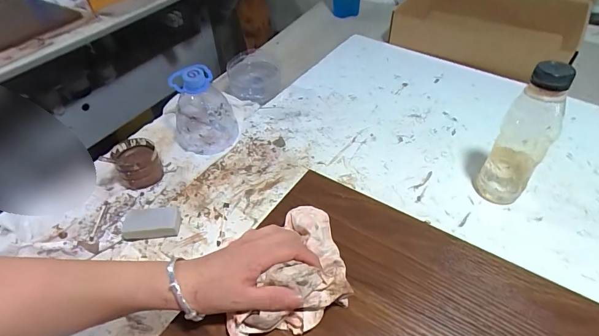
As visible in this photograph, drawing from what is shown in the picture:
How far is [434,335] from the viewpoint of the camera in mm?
337

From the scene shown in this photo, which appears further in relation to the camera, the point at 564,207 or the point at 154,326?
the point at 564,207

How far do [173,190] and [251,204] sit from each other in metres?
0.12

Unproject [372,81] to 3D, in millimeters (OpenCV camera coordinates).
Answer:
(149, -178, 725)

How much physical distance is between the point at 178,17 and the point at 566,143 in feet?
4.52

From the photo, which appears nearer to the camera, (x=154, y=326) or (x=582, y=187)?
(x=154, y=326)

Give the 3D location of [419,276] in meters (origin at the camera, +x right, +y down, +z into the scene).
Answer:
(0.127, 0.116, 0.376)

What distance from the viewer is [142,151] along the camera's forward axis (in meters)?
0.56

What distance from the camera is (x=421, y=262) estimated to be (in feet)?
1.27

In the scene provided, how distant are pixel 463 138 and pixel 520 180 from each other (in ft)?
0.51

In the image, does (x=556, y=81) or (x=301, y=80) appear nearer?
(x=556, y=81)

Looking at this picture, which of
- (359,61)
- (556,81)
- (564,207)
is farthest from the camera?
(359,61)

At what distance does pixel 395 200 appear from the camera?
0.53m

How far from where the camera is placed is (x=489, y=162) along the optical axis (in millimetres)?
504

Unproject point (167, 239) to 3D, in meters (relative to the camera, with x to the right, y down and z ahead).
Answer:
(-0.182, 0.098, 0.486)

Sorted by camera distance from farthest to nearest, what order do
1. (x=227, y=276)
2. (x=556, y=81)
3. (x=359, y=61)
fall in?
1. (x=359, y=61)
2. (x=556, y=81)
3. (x=227, y=276)

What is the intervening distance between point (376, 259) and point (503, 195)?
23.9 centimetres

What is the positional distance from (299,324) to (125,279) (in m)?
0.16

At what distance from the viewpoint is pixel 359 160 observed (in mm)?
587

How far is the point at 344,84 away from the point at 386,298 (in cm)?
47.2

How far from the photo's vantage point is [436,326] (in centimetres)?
34.2

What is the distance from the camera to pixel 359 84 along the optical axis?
0.72 meters

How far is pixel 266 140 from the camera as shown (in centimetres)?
62.4
